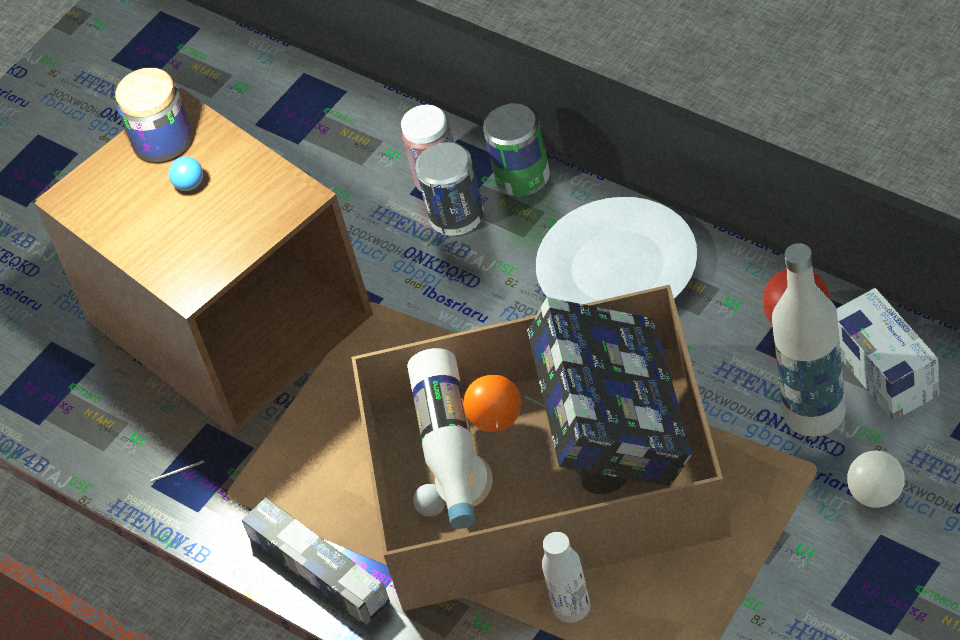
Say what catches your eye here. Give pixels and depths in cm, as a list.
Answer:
- ball (875, 479): 299.8 cm

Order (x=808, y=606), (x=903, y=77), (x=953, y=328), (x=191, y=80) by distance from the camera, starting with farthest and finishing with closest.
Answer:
(x=903, y=77) > (x=191, y=80) > (x=953, y=328) > (x=808, y=606)

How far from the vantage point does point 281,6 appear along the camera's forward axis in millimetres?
3724

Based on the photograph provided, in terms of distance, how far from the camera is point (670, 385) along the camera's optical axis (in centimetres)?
306.3

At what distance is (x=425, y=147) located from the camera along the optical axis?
3.389m

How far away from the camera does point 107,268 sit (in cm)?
319.5

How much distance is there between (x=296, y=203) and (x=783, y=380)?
634 millimetres

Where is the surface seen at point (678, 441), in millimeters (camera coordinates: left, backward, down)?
(-231, -2996, 141)

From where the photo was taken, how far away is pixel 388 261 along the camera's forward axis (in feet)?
11.188

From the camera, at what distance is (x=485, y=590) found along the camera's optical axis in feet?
10.029

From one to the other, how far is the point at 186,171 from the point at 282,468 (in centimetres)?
38.9

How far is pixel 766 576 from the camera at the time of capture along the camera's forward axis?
3.011 meters

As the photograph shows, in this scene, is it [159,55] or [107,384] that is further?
[159,55]

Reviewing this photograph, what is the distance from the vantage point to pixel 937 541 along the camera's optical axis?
3.003 metres

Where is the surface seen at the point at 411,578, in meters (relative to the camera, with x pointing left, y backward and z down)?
(0.080, -3.014, 0.302)

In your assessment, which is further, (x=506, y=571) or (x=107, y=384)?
(x=107, y=384)

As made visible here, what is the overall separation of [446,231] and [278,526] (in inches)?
20.06

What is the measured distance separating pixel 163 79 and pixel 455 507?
2.173ft
